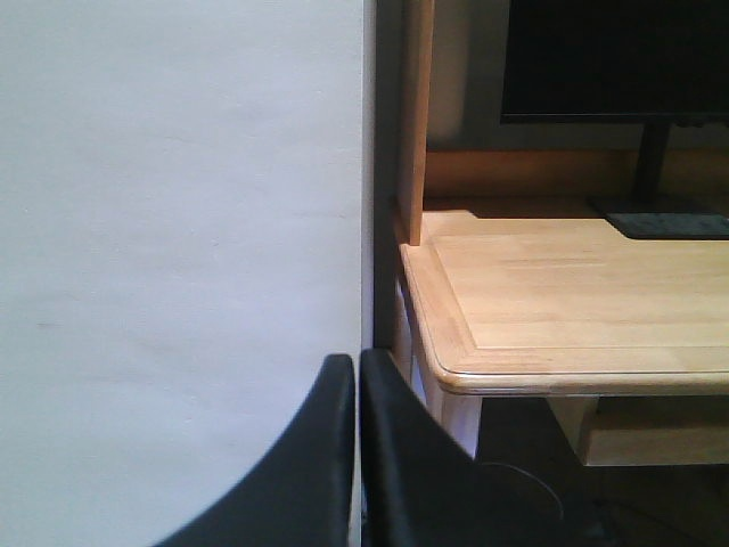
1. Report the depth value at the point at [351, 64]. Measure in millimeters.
673 millimeters
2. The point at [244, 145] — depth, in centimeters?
71.0 centimeters
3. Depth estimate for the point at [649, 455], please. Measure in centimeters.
53.9 centimeters
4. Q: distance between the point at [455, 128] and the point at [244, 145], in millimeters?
413 millimeters
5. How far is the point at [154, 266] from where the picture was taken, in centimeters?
77.4 centimeters
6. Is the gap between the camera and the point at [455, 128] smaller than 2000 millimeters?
yes
